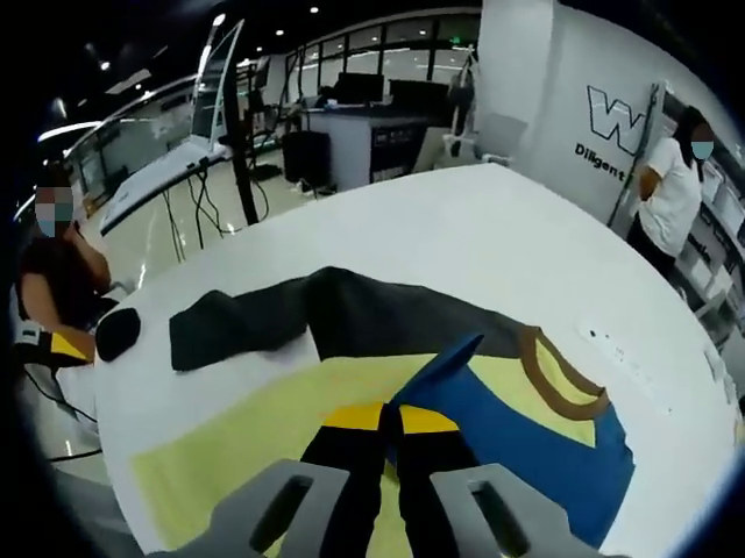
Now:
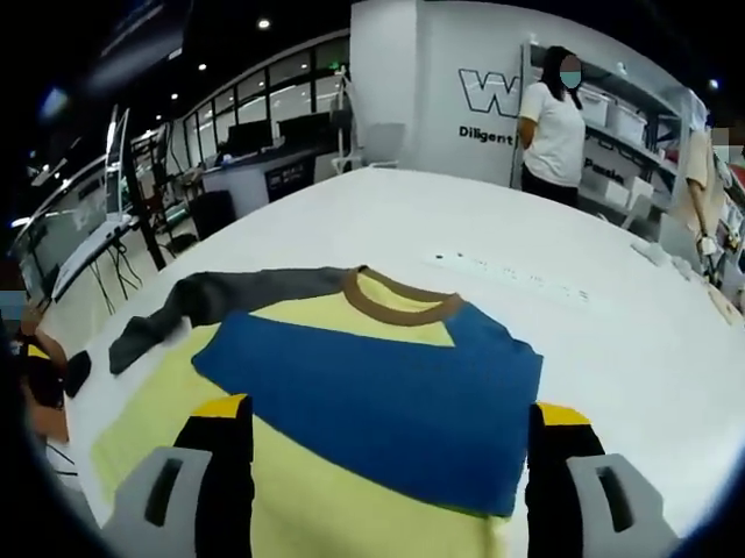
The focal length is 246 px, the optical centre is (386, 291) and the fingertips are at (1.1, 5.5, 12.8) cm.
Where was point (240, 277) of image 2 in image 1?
[393, 290]
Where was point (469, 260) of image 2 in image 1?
[613, 346]
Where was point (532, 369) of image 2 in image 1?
[627, 478]
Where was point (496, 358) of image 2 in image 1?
[612, 464]
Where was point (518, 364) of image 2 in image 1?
[621, 472]
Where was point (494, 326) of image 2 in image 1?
[620, 431]
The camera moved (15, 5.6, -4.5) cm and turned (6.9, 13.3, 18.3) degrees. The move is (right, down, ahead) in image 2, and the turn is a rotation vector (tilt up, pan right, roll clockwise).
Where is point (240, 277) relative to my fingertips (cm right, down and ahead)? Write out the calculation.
In image 1: (393, 290)
Lens distortion: too large to triangulate
Depth by eye ≈ 28.6 cm
Right of the camera ≈ -19.4 cm
Down from the camera ≈ -1.9 cm
Offset = (right, down, depth) - fingertips = (-19.4, -1.9, 28.6) - (1.1, 5.5, 12.8) = (-20.5, -7.4, 15.8) cm
Between the fingers? no
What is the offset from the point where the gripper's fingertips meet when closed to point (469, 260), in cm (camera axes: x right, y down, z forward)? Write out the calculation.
In image 1: (613, 346)
Lens distortion: too large to triangulate
Depth by eye ≈ 34.0 cm
Right of the camera ≈ 12.1 cm
Down from the camera ≈ -4.4 cm
Offset = (right, down, depth) - fingertips = (12.1, -4.4, 34.0) - (1.1, 5.5, 12.8) = (11.0, -9.9, 21.2) cm
Between the fingers? no
